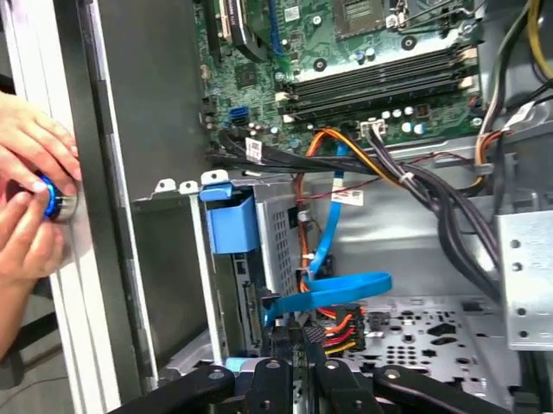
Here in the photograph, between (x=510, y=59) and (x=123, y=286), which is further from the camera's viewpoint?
(x=510, y=59)

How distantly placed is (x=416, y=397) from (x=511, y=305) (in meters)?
0.08

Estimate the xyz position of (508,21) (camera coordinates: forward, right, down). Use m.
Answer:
(0.264, 0.182, -0.148)

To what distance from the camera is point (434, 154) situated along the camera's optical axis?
28.6 cm

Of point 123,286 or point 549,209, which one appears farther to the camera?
point 123,286

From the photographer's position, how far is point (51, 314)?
0.84m

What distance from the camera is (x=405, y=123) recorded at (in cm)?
28.0

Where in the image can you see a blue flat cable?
(333, 292)

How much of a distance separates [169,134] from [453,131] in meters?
0.23

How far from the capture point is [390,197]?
1.032ft

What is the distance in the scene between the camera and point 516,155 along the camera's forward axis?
0.20m

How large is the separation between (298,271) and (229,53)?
21.9cm

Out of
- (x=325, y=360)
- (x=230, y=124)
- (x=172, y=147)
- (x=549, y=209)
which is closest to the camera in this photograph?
(x=325, y=360)

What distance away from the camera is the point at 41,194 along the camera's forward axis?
40.1 cm

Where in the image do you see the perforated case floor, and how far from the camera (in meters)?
(432, 337), 0.255 meters

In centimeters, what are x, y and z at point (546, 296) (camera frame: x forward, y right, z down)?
(14.4, 11.5, 3.6)

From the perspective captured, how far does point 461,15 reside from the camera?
26.3cm

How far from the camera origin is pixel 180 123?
0.30 meters

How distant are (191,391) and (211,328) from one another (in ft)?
0.38
